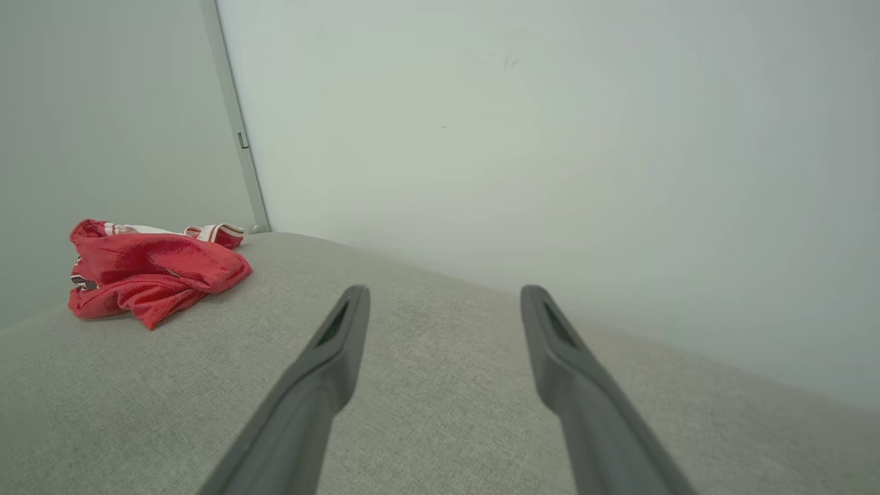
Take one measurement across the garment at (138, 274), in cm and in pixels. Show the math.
Physical span ≈ 20.3 cm
Edges: (72, 272), (244, 279)
Apparent span = √((244 − 72)² + (279 − 272)²) = 172 px
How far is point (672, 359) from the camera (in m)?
0.351
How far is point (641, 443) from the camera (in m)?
0.062
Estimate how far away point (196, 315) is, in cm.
39.8
